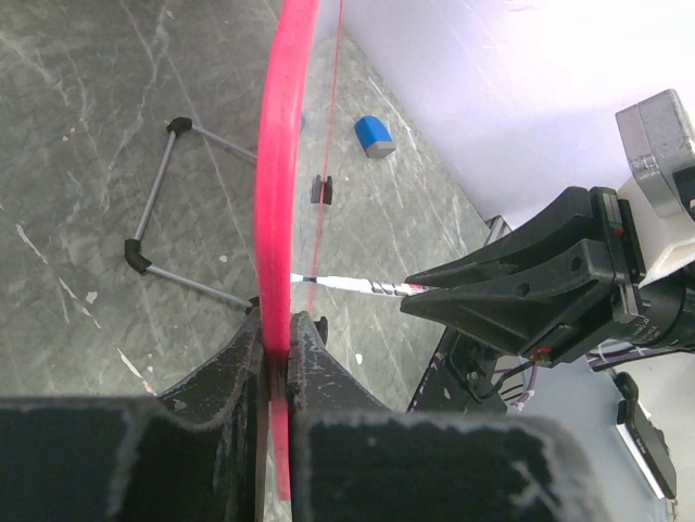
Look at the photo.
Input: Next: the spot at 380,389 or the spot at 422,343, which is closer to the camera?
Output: The spot at 380,389.
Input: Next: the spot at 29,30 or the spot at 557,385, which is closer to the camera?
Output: The spot at 29,30.
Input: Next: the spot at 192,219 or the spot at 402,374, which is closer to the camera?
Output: The spot at 192,219.
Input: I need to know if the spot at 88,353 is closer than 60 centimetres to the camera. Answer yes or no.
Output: Yes.
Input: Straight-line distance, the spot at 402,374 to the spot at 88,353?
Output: 30.1 centimetres.
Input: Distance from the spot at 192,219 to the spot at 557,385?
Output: 60.3 centimetres.
